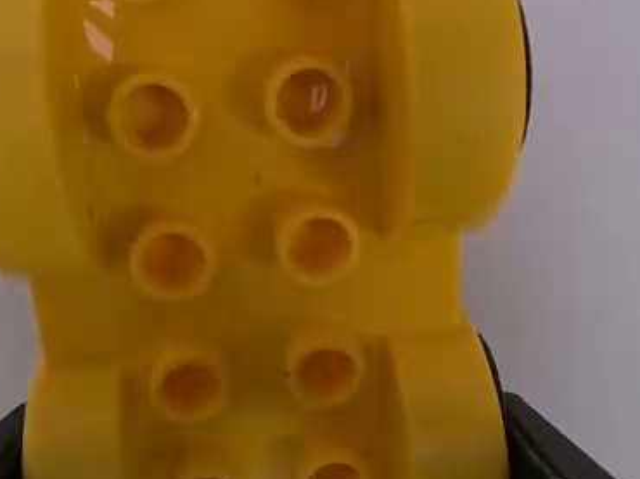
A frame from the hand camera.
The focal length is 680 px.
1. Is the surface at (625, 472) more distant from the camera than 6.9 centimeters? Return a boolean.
true
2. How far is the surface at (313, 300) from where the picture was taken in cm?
The depth is 7.9 centimeters.
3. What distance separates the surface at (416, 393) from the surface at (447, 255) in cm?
That's roughly 1.6 centimeters.
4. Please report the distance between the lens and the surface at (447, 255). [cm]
Roughly 8.0 centimeters.
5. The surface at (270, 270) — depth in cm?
I'd say 7.7 centimeters.
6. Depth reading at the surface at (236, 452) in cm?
Approximately 8.3 centimeters.
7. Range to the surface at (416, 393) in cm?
The surface at (416, 393) sits about 7.9 centimeters away.
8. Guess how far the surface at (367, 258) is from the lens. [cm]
It's roughly 7.8 centimeters from the lens.
